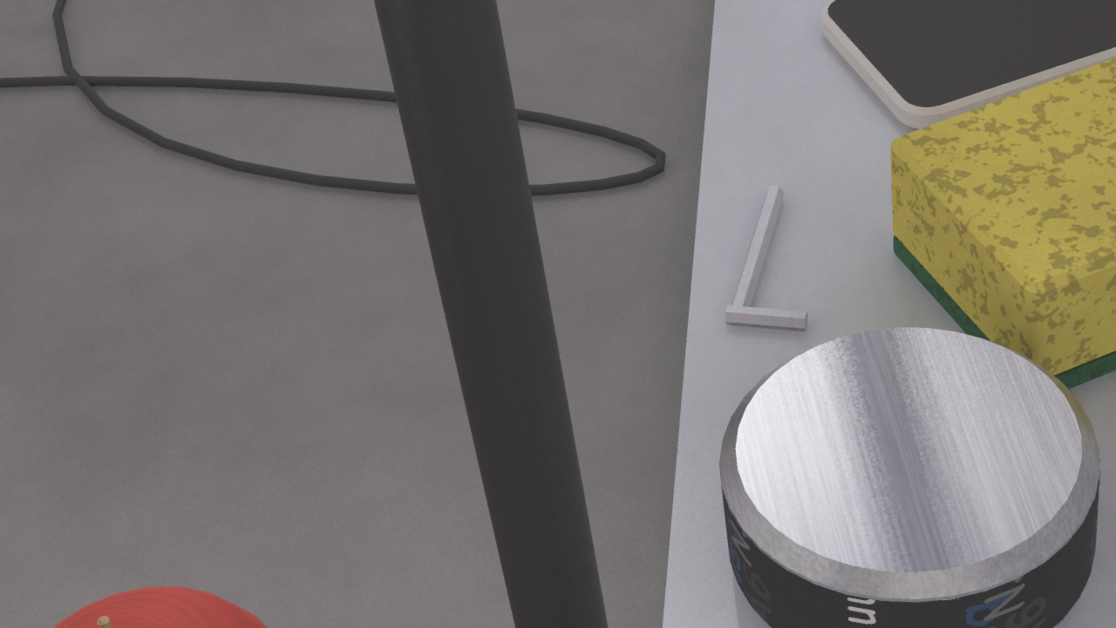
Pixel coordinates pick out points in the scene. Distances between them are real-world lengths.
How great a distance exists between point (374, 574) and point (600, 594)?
19.4 cm

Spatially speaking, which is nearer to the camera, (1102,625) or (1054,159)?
(1102,625)

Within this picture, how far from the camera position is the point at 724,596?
1.568ft

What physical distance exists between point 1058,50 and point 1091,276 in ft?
0.454

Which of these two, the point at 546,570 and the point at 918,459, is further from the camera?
the point at 918,459

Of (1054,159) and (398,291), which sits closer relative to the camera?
(1054,159)

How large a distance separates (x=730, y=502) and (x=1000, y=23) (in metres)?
0.231

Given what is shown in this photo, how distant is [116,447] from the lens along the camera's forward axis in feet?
1.841

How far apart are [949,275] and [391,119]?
8.30 inches

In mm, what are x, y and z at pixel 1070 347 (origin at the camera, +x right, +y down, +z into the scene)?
(127, 8, 503)

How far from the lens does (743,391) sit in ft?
1.733

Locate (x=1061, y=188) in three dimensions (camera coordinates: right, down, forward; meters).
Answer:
(0.127, -0.031, 0.511)

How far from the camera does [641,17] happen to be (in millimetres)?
686

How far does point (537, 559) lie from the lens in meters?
0.313

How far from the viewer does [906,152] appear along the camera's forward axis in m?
0.531

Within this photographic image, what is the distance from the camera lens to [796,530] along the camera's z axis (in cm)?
44.3

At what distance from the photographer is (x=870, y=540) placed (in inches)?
17.27
